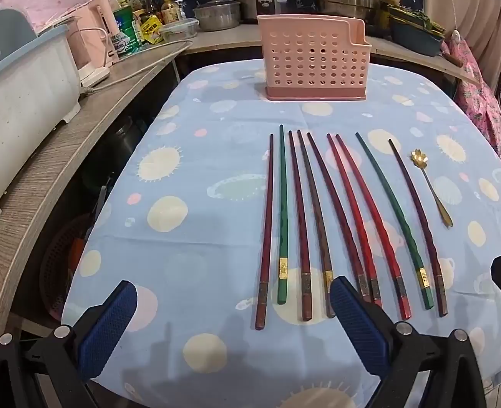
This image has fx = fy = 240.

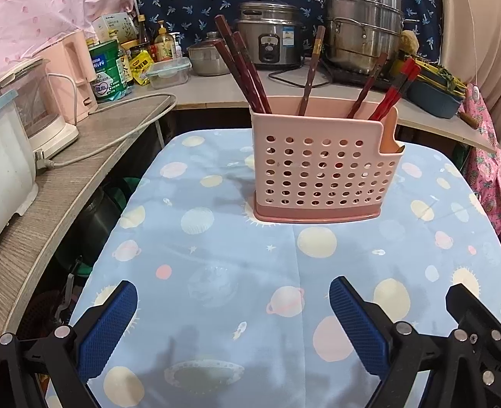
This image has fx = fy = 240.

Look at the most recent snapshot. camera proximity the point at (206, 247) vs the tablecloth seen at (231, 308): tablecloth seen at (231, 308)
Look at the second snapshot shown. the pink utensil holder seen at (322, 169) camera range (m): 0.249
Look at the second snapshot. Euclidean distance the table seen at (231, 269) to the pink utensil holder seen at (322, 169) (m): 0.151
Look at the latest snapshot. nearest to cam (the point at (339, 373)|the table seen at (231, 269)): point at (339, 373)
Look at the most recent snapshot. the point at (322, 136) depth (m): 0.220
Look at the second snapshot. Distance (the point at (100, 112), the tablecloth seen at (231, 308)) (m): 0.572
